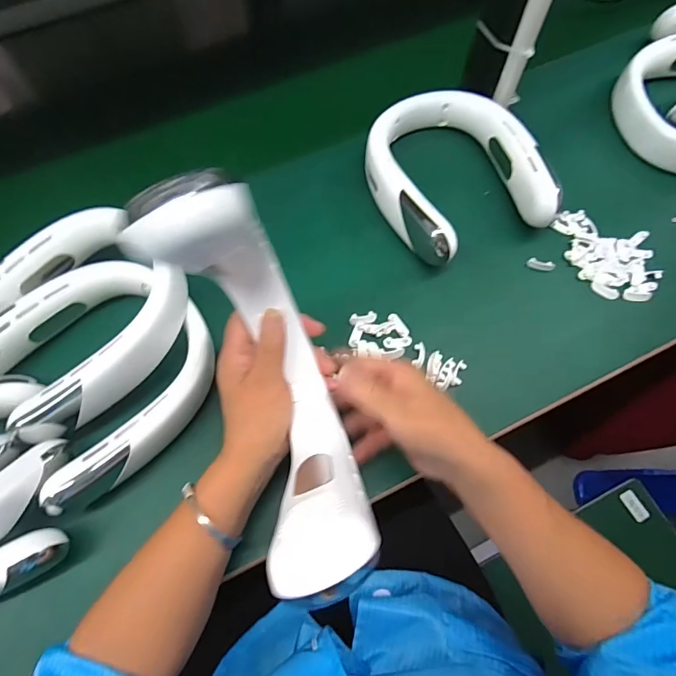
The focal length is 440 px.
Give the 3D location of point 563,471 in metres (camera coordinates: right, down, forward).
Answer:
(0.573, 0.342, 1.129)

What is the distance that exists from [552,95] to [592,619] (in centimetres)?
59.9

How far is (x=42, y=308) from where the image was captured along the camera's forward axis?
0.409m

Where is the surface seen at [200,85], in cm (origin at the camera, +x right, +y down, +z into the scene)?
(-51.8, -94.4, 166.1)

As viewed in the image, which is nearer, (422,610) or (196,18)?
(422,610)

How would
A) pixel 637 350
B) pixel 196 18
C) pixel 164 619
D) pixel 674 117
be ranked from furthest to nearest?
pixel 196 18 > pixel 674 117 > pixel 637 350 > pixel 164 619

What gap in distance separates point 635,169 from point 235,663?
745 millimetres

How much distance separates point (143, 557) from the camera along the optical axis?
1.050 feet

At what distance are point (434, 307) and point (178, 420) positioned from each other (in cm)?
29.9

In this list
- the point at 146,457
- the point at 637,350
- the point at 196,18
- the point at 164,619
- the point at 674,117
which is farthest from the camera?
the point at 196,18

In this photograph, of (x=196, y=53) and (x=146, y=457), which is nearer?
(x=146, y=457)

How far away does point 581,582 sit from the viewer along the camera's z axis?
0.330m

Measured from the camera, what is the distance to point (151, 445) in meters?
0.380

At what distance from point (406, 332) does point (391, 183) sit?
0.518 ft

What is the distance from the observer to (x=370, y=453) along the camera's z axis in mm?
380

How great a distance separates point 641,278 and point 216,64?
1644 millimetres

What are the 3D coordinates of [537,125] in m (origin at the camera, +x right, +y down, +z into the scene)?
(0.261, -0.279, 0.594)

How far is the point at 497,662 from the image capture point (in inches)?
14.98

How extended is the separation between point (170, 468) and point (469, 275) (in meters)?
0.377

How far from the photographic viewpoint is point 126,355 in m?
0.374

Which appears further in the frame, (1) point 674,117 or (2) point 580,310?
(1) point 674,117

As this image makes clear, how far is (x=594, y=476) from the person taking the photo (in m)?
1.126

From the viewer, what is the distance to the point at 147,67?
1597 millimetres
